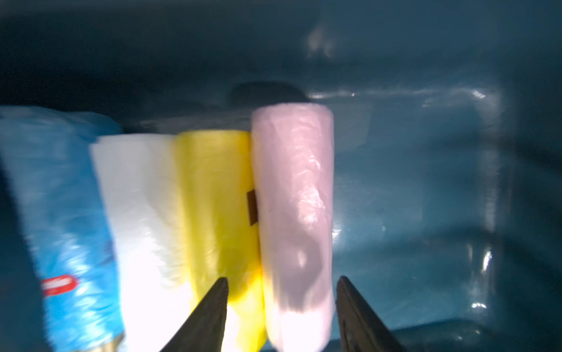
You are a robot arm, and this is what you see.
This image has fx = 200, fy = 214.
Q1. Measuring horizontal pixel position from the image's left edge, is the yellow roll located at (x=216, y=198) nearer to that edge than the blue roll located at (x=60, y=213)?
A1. no

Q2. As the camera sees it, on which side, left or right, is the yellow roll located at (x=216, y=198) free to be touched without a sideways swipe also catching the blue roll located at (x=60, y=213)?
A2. right

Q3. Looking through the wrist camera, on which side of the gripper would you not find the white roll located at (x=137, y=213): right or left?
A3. right

